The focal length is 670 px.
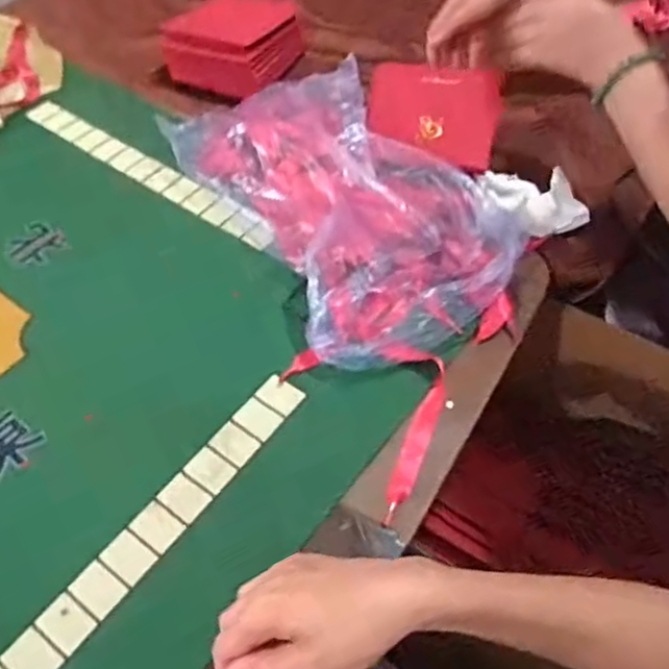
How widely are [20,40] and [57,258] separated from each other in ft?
1.500

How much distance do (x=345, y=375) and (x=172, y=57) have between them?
1.725 ft

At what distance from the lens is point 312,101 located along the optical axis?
2.539 feet

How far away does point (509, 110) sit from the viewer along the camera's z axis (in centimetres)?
84.4

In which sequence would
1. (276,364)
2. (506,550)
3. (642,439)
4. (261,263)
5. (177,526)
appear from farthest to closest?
(506,550), (642,439), (261,263), (276,364), (177,526)

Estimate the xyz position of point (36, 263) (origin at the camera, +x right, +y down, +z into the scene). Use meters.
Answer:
(-0.313, -0.075, 0.708)

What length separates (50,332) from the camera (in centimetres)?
65.0

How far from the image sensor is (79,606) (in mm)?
507

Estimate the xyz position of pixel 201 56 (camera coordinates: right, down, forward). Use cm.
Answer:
(-16.8, -35.1, 85.3)

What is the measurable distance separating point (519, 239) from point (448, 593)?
395 mm

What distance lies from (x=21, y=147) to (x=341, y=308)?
0.474 meters

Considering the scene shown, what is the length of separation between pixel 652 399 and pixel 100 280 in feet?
2.107

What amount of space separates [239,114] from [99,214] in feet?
0.673

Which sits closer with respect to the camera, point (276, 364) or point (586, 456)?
point (276, 364)

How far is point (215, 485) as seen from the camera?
56.5cm

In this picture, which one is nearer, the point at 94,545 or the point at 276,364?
the point at 94,545

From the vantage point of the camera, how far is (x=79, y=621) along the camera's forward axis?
0.502 meters

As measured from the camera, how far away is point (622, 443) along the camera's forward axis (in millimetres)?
847

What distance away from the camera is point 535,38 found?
79.3cm

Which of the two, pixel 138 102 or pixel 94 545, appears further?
pixel 138 102

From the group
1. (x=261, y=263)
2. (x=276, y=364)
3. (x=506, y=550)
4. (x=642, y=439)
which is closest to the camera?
(x=276, y=364)

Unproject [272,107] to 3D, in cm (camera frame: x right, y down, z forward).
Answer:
(-7.3, -26.7, 79.5)

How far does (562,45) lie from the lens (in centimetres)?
77.2
